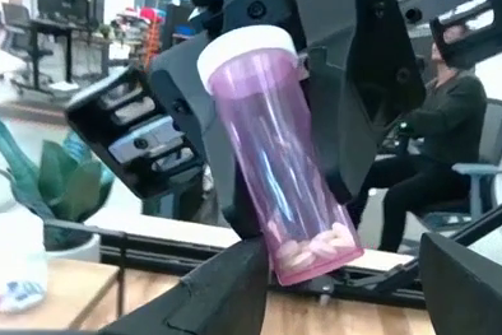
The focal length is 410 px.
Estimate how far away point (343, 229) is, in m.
0.10
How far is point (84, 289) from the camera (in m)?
0.32
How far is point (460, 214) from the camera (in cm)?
208.0
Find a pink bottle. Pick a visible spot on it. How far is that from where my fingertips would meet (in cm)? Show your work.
Where the fingertips would meet: pixel (353, 252), depth ≈ 11.0 cm
Pink bottle: pixel (249, 60), depth ≈ 10.4 cm
Ahead = object depth − fingertip depth = 10.4 − 11.0 = -0.6 cm
Right of the fingertips ≈ -2.7 cm
Down from the fingertips ≈ -4.9 cm
Straight-line distance = √(ahead² + right² + down²) = √((-0.6)² + (-2.7)² + (-4.9)²) = 5.6 cm
